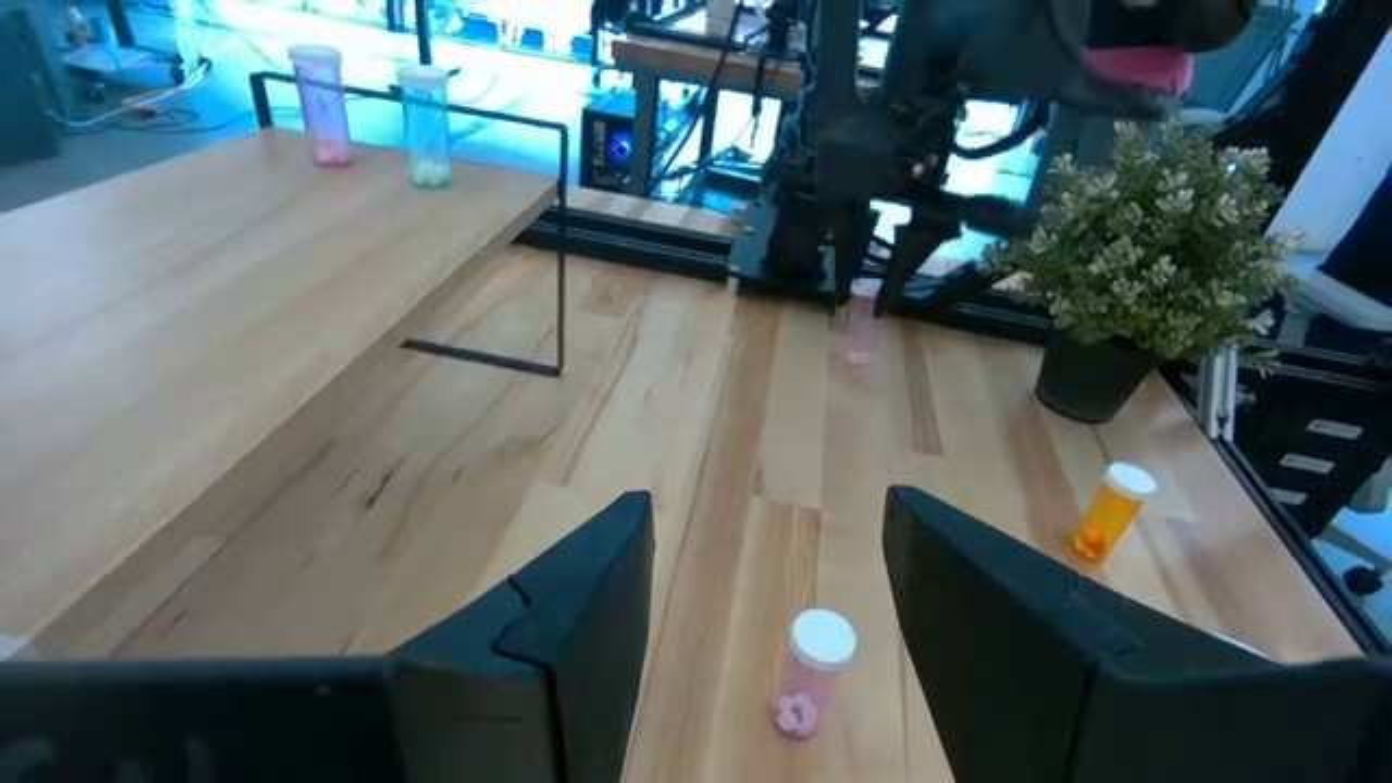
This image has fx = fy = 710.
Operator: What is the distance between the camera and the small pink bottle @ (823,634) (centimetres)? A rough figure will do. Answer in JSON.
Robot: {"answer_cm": 29}
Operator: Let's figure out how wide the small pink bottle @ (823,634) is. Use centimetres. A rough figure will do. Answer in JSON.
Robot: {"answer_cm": 2}
